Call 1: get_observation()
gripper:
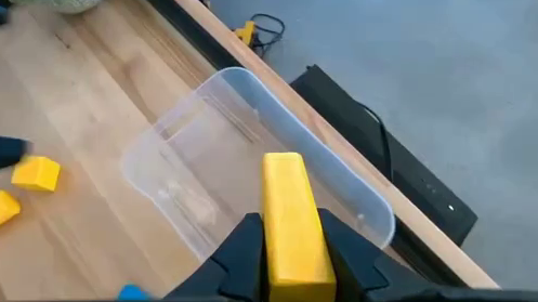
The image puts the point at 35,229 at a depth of 0.356 m.
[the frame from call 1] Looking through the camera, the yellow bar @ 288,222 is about 0.090 m away.
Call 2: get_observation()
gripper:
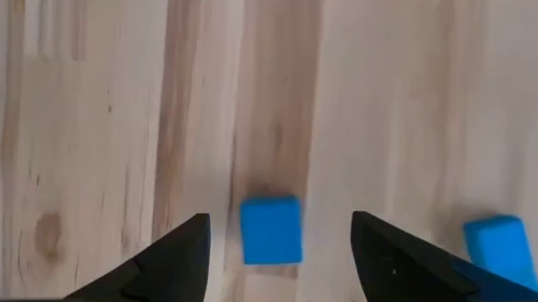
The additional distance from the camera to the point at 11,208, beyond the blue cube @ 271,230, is 0.035 m.
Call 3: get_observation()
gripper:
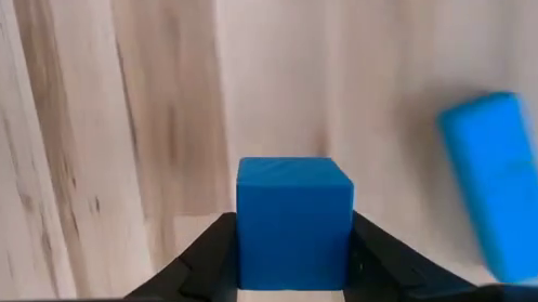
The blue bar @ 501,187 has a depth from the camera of 0.137 m.
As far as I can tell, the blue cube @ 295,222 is 0.089 m from the camera.
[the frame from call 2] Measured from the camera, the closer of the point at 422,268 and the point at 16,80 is the point at 422,268.
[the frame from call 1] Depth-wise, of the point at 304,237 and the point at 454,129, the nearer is the point at 304,237.
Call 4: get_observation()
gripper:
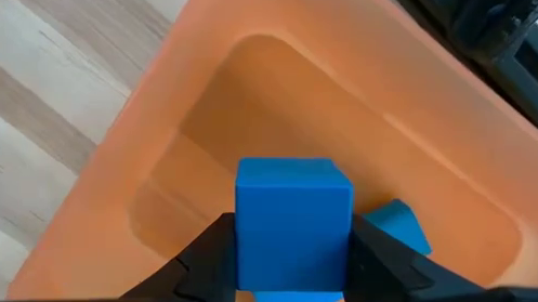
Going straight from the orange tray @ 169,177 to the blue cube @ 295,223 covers 0.082 m.
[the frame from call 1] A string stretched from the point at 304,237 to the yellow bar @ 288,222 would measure 0.006 m.
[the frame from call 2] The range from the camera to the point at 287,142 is 0.202 m.
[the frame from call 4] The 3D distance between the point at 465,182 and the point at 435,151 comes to 0.022 m.
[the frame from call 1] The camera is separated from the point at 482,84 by 1.307 m.
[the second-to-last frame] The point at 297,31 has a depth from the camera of 0.145 m.
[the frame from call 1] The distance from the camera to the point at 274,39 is 1.433 m.
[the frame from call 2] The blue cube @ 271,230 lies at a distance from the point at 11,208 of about 0.165 m.
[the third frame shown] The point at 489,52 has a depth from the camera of 0.142 m.
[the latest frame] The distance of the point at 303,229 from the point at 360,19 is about 0.097 m.
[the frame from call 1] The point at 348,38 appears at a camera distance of 1.414 m.
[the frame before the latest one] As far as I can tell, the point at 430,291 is 0.061 m from the camera.
